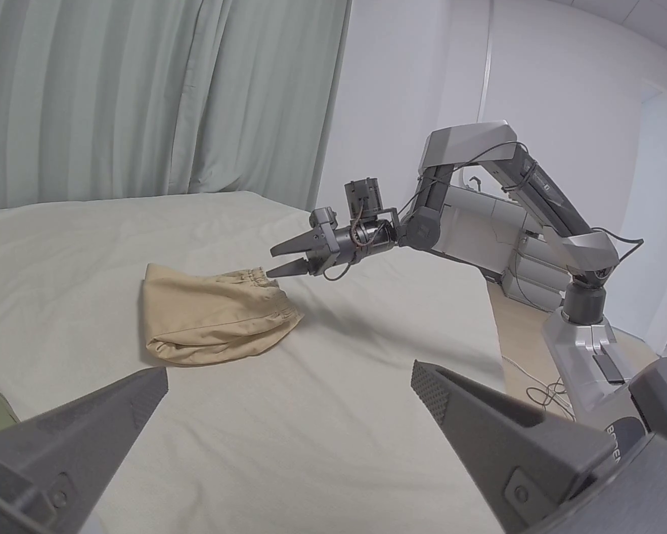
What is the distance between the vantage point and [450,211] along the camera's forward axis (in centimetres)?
249.2

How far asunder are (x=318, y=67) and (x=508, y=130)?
192.6cm

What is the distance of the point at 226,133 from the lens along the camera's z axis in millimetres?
1284

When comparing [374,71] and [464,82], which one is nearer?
[374,71]

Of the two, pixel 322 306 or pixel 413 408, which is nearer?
pixel 413 408

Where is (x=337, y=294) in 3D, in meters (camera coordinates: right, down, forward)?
(0.010, 0.064, 0.623)

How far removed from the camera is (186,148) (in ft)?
3.601

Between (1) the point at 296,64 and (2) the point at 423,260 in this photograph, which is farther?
(1) the point at 296,64

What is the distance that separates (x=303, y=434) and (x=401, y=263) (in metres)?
0.746

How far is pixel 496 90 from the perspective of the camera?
80.07 inches

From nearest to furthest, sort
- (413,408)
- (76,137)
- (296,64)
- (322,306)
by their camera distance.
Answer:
(413,408) → (322,306) → (76,137) → (296,64)

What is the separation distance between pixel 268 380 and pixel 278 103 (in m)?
1.717

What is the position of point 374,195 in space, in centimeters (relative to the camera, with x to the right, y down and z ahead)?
(6.7, -11.2, 40.9)

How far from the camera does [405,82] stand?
1.773m

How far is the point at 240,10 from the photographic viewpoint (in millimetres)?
947

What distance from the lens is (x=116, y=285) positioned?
1.306 feet

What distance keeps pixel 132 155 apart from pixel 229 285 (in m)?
1.033

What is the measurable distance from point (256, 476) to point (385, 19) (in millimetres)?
2676

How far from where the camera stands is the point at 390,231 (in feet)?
1.379

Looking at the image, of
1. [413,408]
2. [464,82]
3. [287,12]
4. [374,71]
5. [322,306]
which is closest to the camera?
[413,408]

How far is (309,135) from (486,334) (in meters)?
1.885

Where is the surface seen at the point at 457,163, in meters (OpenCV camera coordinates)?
(0.195, -0.153, 0.375)

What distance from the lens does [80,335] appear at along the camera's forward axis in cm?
27.0
